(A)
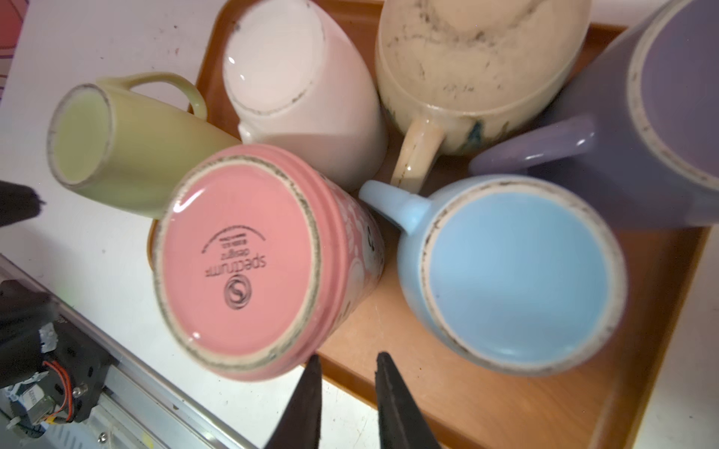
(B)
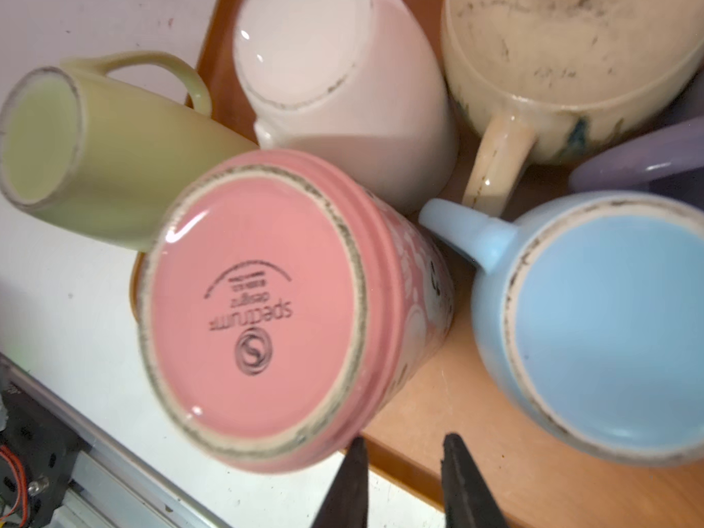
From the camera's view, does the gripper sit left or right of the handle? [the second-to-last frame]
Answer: left
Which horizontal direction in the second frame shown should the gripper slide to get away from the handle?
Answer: left
